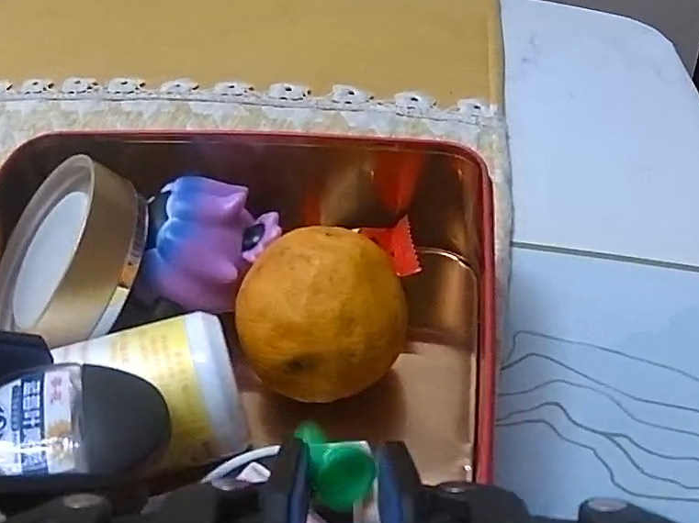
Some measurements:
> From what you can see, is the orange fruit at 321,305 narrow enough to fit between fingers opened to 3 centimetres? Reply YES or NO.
NO
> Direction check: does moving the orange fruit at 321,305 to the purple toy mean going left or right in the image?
Left
